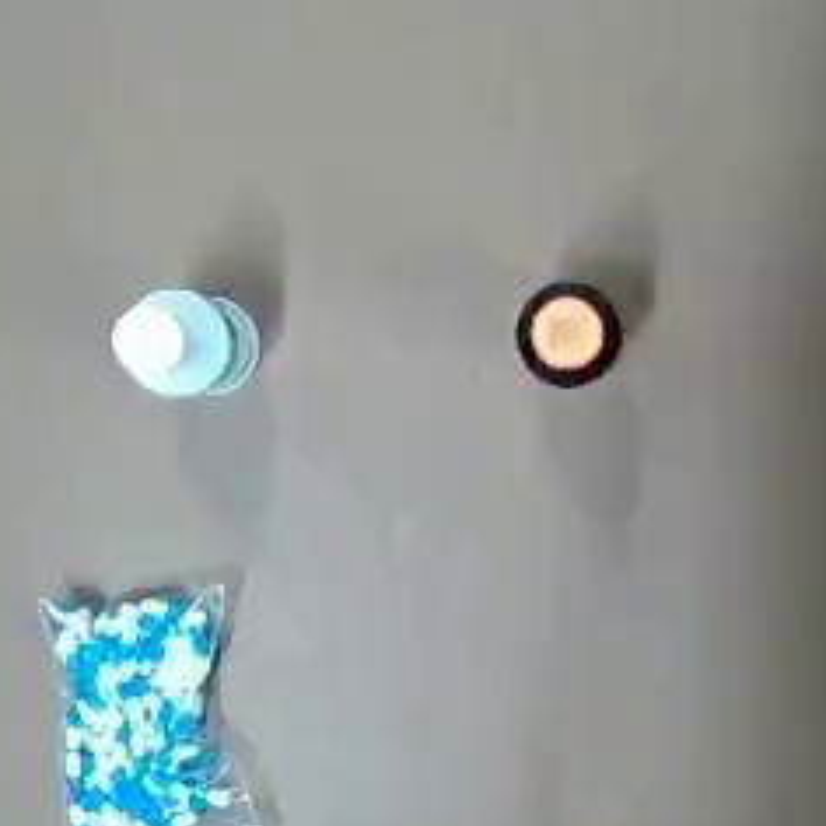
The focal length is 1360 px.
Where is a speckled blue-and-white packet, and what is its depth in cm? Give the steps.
Pixel: (155, 785)
Endpoints: (63, 740), (220, 721)
Span in the image = sqrt((220 - 63)**2 + (740 - 721)**2) = 158 px
Physical span ~ 7.6 cm
Distance = focal length * physical span / span in the image = 1360 * 7.6 / 158 = 65.4 cm
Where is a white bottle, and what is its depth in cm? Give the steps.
Pixel: (187, 341)
Endpoints: (185, 292), (185, 397)
Span in the image = 397 - 292 = 105 px
Physical span ~ 4.4 cm
Distance = focal length * physical span / span in the image = 1360 * 4.4 / 105 = 57.0 cm
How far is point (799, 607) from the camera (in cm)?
65.5
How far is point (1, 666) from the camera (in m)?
0.660
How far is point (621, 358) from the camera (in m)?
0.646
